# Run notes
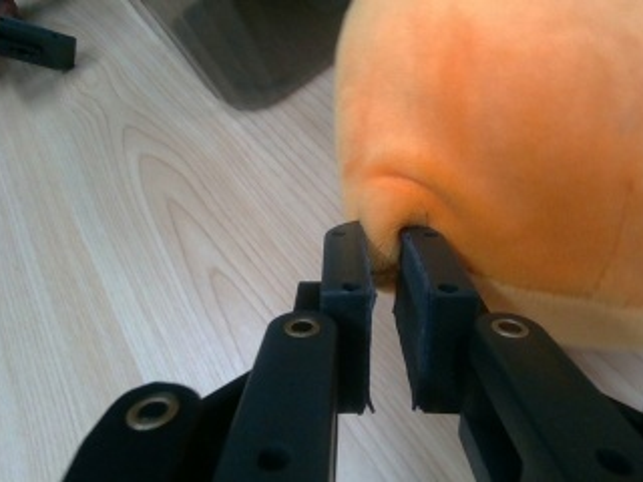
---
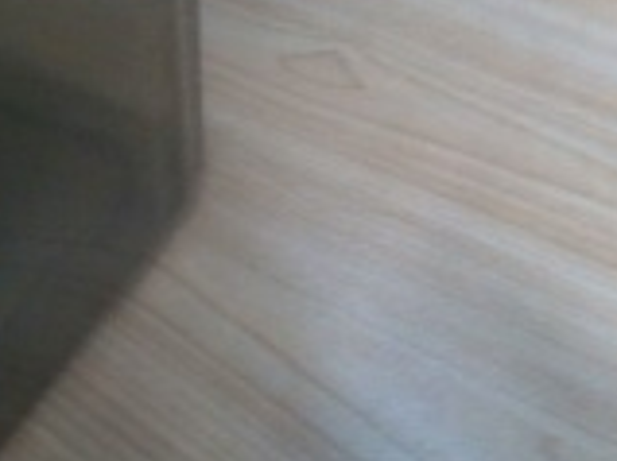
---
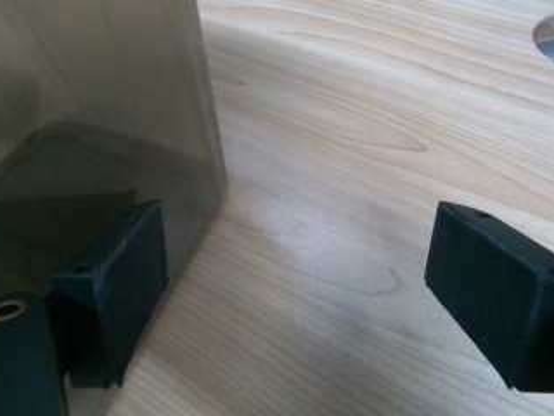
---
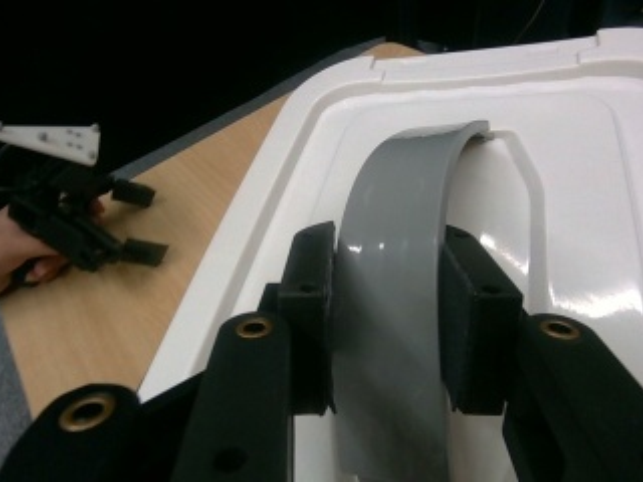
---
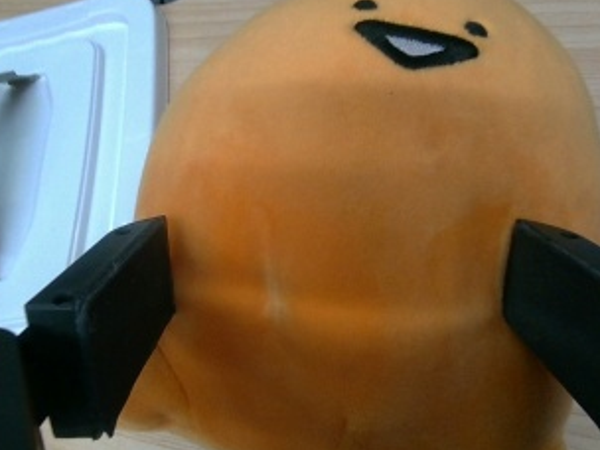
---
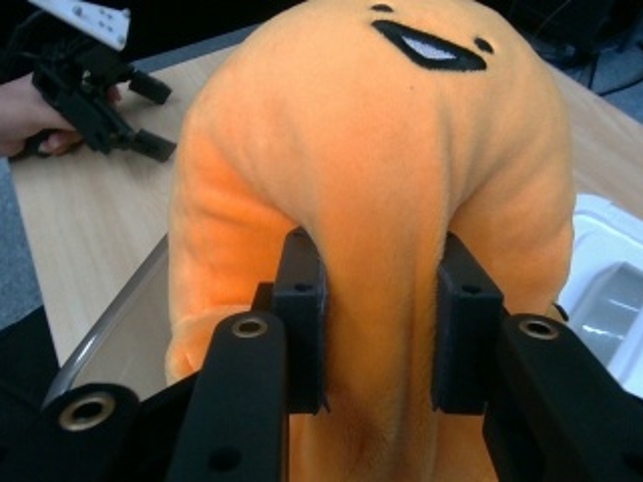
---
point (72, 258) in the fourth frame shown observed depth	14.7 inches.
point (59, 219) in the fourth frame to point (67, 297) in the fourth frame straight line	3.5 inches.
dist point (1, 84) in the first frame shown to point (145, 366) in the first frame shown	10.1 inches.
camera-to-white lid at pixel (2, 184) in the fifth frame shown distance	8.8 inches.
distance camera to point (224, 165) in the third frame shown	6.5 inches.
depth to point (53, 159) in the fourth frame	14.4 inches.
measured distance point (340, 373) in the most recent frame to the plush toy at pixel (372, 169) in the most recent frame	1.6 inches.
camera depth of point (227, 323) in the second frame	6.2 inches.
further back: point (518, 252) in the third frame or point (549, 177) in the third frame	Point (549, 177) in the third frame.
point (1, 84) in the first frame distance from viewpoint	12.2 inches.
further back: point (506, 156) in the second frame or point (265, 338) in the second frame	Point (506, 156) in the second frame.
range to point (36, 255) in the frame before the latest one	7.9 inches.
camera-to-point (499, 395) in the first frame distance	2.4 inches.
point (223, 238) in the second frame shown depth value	6.6 inches.
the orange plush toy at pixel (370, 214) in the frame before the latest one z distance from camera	3.2 inches.
